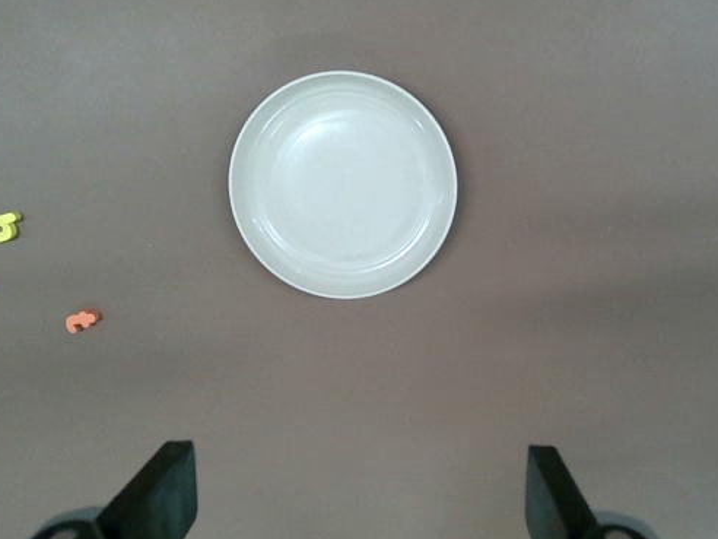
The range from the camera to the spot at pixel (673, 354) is 53 centimeters.
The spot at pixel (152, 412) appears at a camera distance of 60 centimeters.
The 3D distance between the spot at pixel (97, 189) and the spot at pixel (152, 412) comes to 23 centimeters.
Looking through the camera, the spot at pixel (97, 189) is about 54 centimeters away.
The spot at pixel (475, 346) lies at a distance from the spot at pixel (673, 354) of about 19 centimeters.
